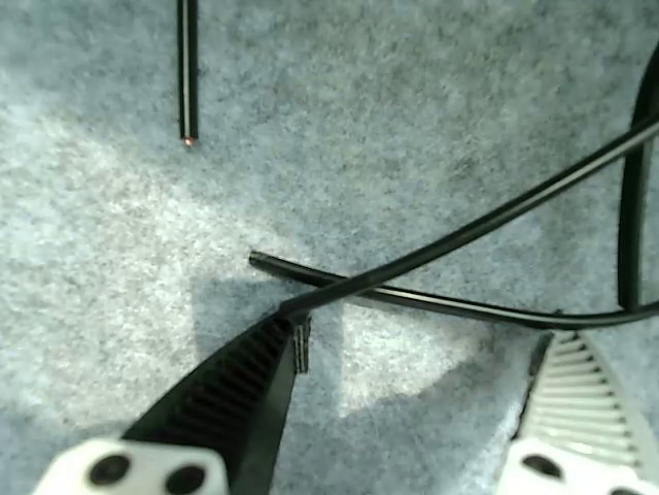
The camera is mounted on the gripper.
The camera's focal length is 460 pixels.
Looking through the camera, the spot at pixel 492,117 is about 0.122 meters away.
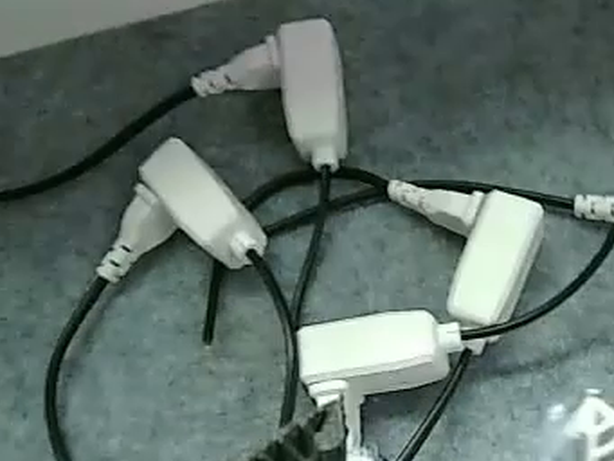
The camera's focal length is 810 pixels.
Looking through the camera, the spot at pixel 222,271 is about 0.322 meters away.
